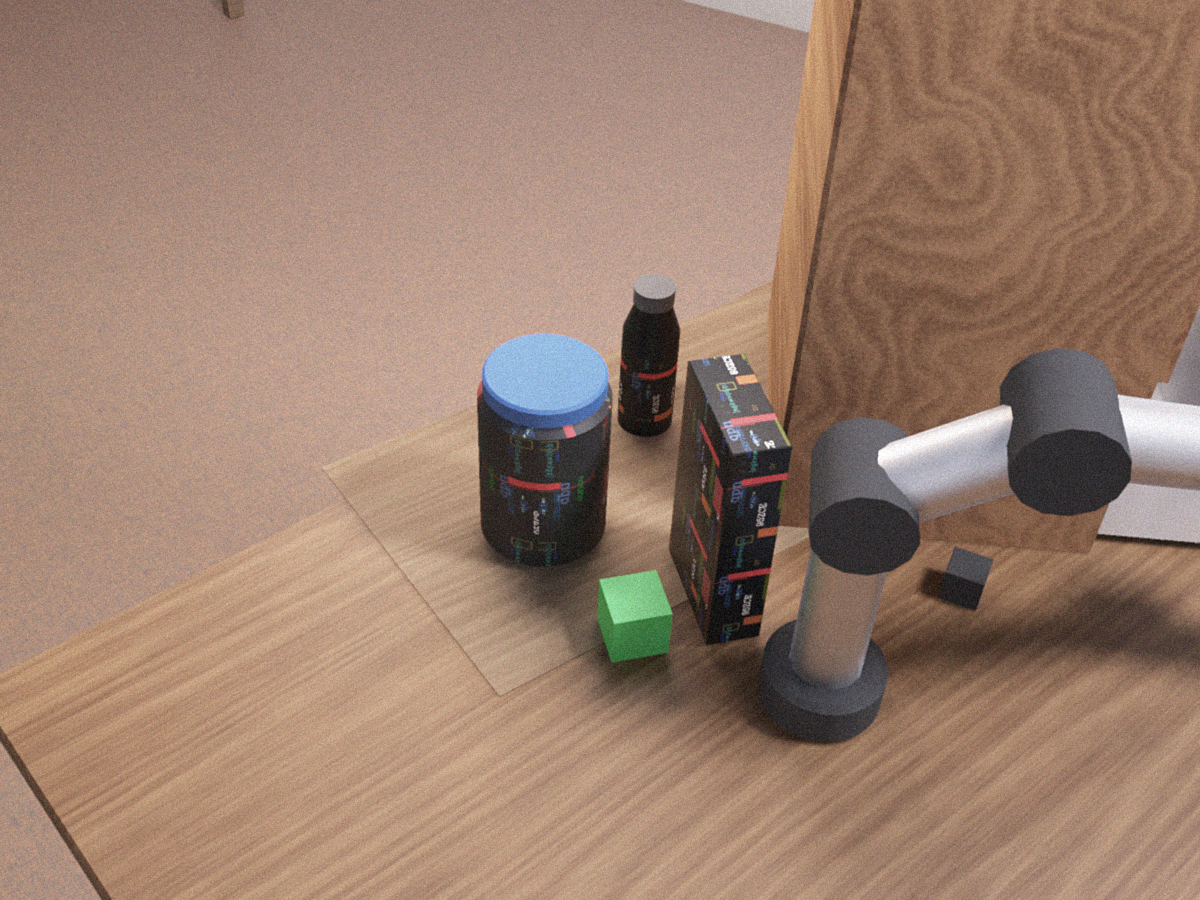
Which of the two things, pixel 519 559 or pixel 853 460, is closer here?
pixel 853 460

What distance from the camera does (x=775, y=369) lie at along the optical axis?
103.9 centimetres

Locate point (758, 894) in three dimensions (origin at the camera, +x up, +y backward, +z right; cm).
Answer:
(-24.9, -77.7, 8.9)

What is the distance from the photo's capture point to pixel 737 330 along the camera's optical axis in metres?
1.16

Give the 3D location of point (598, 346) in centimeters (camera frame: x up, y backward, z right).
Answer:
(18.5, -247.8, -0.3)

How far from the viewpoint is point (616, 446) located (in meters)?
1.05

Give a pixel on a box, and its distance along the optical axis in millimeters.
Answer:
(727, 496), 815 millimeters

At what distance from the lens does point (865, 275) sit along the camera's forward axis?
2.761 feet

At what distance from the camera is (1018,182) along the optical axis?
790 mm

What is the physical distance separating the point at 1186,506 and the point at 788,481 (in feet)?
0.91

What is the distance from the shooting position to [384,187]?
283.9 cm

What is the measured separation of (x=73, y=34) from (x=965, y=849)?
3.12 meters

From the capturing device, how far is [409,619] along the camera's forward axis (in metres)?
0.92

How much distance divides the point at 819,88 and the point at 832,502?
0.30m

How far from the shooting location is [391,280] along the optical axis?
2602 mm

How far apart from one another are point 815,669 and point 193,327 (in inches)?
74.15

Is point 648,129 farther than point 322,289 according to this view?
Yes

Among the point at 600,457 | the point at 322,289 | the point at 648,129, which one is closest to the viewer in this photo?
the point at 600,457

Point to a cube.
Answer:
(965, 578)
